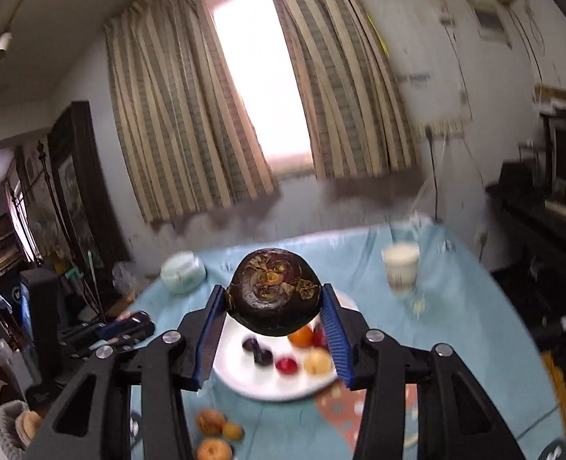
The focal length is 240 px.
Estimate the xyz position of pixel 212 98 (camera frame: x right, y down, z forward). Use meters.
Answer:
(-0.325, -0.613, 0.968)

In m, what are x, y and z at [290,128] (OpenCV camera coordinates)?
(0.037, -0.476, 1.060)

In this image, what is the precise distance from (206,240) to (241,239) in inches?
8.78

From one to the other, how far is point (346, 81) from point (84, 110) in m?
1.730

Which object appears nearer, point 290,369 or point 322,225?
point 290,369

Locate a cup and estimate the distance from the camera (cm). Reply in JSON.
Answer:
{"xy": [399, 265], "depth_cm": 37.8}

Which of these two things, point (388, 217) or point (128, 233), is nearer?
point (388, 217)

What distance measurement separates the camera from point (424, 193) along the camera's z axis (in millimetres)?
1001

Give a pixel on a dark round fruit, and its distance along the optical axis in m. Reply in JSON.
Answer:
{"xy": [273, 291], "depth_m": 0.107}

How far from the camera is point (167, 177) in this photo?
3.981ft

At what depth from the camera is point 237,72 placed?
0.984 metres

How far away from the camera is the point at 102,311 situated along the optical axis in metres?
1.397

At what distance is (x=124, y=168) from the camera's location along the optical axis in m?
1.314

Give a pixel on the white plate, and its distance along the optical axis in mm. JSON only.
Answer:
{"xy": [262, 385], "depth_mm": 308}

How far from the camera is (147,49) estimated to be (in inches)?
36.04

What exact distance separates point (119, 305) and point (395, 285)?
150.2cm

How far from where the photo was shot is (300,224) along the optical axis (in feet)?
4.061

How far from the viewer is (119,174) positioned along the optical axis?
1.339 m

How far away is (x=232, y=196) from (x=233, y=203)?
3.3 cm

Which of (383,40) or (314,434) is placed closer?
(314,434)
